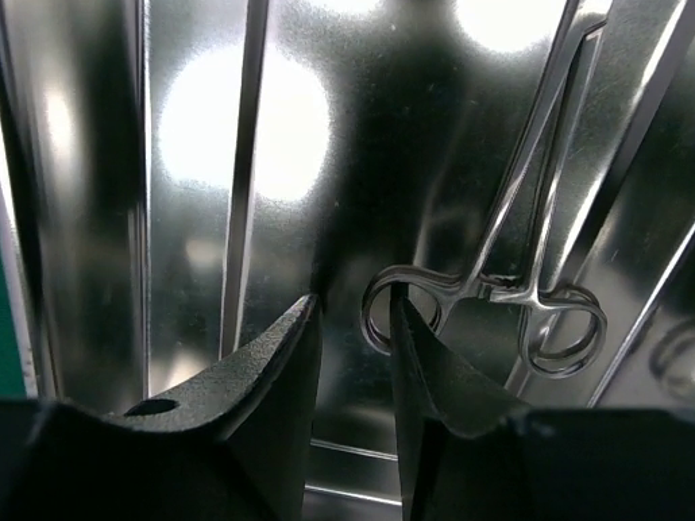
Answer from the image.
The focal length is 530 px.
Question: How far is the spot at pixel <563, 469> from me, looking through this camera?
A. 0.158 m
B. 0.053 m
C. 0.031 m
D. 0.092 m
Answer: C

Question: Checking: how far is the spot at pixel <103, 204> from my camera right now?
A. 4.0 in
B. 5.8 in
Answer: B

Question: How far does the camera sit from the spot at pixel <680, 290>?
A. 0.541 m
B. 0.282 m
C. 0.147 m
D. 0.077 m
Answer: C

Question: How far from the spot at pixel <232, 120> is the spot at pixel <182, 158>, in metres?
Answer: 0.019 m

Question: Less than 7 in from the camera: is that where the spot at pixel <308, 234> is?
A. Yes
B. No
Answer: A

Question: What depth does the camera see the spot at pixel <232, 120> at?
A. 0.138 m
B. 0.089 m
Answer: A

